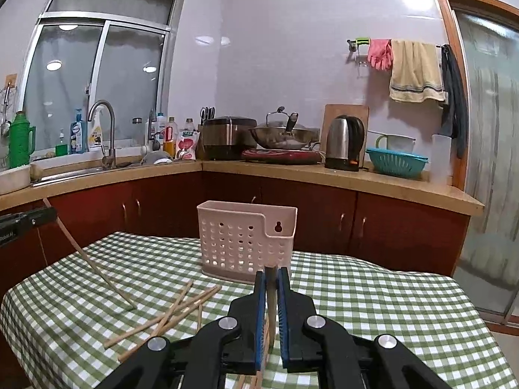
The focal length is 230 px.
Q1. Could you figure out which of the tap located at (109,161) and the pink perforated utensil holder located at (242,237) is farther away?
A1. The tap is deeper.

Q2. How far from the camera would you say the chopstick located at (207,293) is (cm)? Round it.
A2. Its depth is about 40 centimeters.

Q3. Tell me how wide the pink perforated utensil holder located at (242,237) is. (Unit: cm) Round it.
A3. Best guess: 18 centimeters.

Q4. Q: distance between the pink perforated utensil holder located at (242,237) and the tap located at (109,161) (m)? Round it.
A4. Straight line: 1.07 meters.

